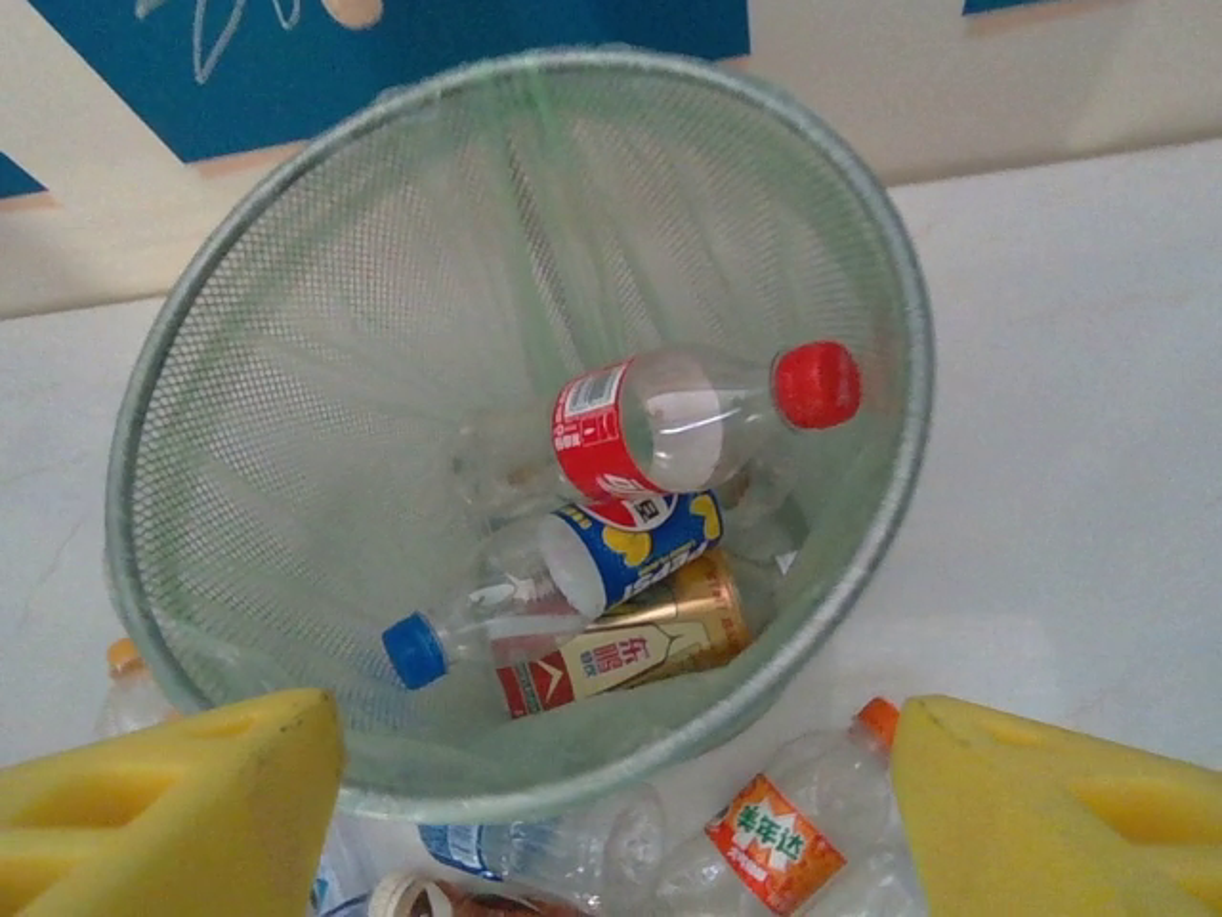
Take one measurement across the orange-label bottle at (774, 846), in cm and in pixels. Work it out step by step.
Real span ~ 4.2 cm
Endpoints: (741, 879), (807, 815)
Span in the image = sqrt((807 - 741)**2 + (879 - 815)**2) = 92 px
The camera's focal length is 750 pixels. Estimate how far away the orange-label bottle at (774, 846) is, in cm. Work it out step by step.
Distance from the camera = focal length * real span / span in the image = 750 * 4.2 / 92 = 34.2 cm
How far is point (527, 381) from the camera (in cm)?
41.8
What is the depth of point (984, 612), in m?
0.42
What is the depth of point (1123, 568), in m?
0.42
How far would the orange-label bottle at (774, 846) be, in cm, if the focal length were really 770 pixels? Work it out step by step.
Distance from the camera = focal length * real span / span in the image = 770 * 4.2 / 92 = 35.2 cm
